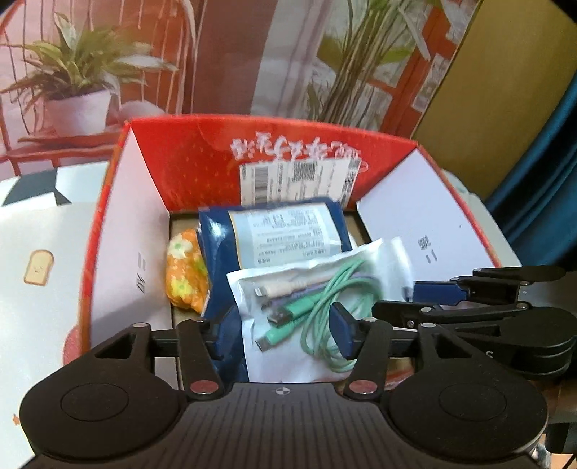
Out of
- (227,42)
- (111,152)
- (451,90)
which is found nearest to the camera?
(227,42)

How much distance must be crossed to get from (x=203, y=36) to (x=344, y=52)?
0.849ft

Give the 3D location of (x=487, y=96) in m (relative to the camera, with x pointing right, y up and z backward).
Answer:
(0.507, 0.360, -0.445)

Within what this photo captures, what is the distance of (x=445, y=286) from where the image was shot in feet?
0.601

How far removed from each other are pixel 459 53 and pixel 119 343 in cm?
73.8

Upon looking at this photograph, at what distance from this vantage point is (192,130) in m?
0.213

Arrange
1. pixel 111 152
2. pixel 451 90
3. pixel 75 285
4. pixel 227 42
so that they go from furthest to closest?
pixel 451 90
pixel 111 152
pixel 227 42
pixel 75 285

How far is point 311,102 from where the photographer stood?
496mm

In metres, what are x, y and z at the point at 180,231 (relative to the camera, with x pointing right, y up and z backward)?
(-0.108, 0.012, -0.278)

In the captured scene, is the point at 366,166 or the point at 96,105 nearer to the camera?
the point at 366,166

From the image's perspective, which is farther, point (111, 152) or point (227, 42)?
point (111, 152)

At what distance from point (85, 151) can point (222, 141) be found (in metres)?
0.392

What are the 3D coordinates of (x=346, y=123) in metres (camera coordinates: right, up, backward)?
(0.145, 0.266, -0.553)

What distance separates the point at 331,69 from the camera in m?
0.438

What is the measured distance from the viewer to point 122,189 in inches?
6.42

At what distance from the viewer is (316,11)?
33.2 cm

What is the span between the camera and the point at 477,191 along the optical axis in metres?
0.644

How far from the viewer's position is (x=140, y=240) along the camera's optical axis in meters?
0.184

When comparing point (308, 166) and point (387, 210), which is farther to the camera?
point (387, 210)

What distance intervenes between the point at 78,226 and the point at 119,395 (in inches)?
11.41

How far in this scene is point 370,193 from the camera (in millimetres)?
328

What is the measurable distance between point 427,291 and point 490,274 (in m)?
0.060

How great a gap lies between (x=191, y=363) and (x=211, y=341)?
0.021 m
